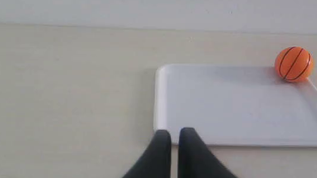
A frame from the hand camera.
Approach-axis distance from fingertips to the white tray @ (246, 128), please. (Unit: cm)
About 25.6 cm.
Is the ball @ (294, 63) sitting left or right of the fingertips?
Right.
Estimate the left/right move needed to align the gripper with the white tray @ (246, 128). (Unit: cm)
Right by 9.8 cm.
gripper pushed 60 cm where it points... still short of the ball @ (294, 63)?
No.
